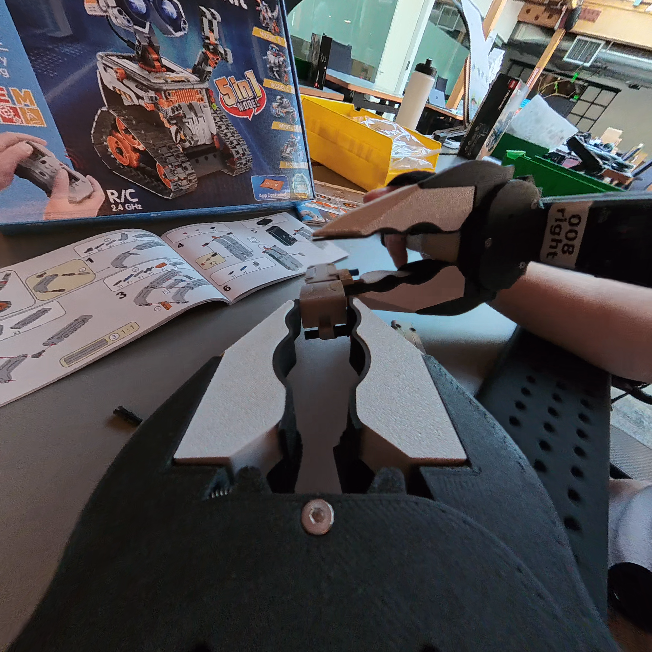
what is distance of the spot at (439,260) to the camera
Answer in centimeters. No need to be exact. Roughly 19 centimeters from the viewpoint.
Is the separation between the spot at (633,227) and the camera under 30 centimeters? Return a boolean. true
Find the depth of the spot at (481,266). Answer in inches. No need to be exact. 7 inches.
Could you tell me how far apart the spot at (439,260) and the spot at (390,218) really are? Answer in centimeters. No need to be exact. roughly 6 centimeters
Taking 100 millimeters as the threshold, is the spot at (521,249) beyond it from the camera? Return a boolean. true
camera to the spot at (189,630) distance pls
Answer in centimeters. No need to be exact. Looks like 4 centimeters.
